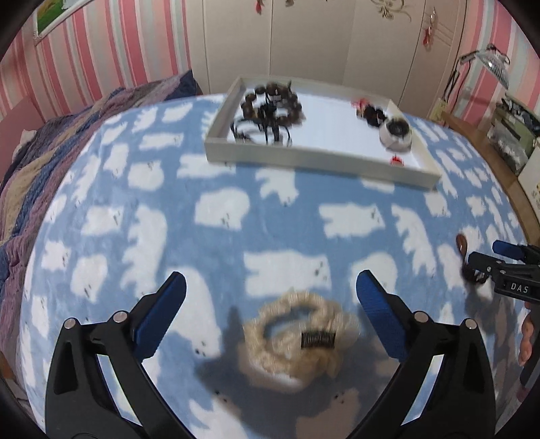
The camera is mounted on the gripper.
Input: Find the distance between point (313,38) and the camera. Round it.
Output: About 73 centimetres.
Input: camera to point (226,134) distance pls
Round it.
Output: About 29 centimetres.
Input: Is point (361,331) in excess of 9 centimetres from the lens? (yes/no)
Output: Yes.
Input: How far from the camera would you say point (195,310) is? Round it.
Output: About 16 centimetres.
